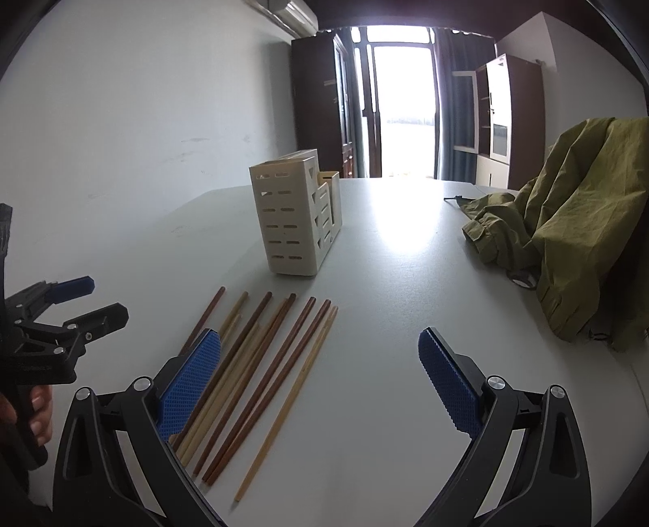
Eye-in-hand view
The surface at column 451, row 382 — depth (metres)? about 0.075 metres
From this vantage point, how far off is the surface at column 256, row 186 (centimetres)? about 31.0 centimetres
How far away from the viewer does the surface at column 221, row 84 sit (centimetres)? about 105.9 centimetres
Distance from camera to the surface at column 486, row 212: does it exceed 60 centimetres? nope
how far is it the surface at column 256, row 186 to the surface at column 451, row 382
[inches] about 12.2 inches
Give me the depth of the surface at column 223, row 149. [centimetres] about 121.5 centimetres
